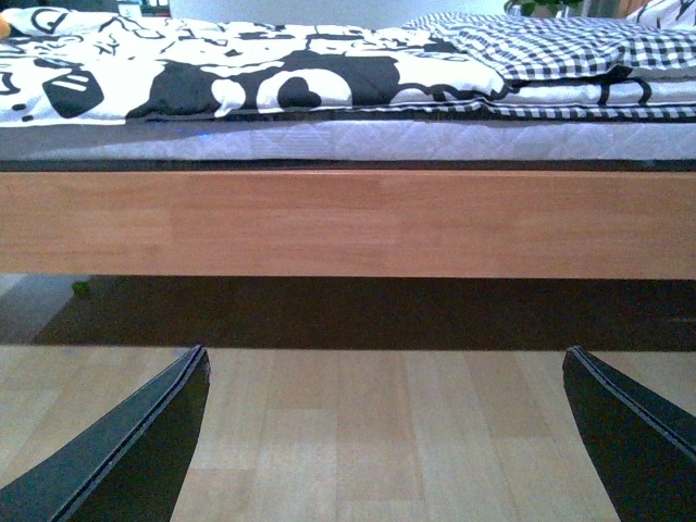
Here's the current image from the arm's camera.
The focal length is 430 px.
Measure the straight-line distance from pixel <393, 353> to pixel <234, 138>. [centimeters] 50.7 centimeters
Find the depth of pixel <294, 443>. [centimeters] 69.3 centimeters
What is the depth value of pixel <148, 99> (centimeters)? 57.4 centimeters
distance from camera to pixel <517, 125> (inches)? 23.9 inches
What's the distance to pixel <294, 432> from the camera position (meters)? 0.709 meters
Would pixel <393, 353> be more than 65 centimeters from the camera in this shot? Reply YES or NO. YES
